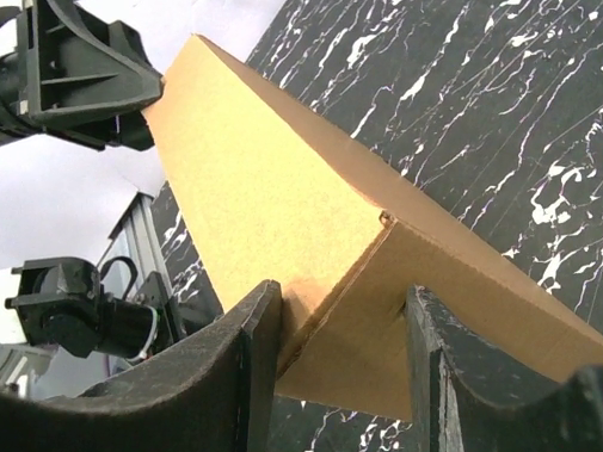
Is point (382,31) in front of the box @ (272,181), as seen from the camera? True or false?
false
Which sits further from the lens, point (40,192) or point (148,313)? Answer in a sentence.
Between point (148,313) and point (40,192), the more distant from the lens is point (40,192).
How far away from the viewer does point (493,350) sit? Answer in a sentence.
Looking through the camera, point (493,350) is about 89 millimeters away.
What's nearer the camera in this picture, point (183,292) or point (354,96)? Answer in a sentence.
Between point (354,96) and point (183,292), the nearer to the camera turns out to be point (354,96).
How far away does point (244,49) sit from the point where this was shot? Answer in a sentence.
From the viewpoint of this photo, point (244,49) is 788 millimeters away.
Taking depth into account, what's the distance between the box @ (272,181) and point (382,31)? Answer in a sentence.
Between the box @ (272,181) and point (382,31), the distance is 393 millimeters.
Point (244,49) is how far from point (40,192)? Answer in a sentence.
distance from point (40,192) to point (244,49) is roughly 366 millimeters
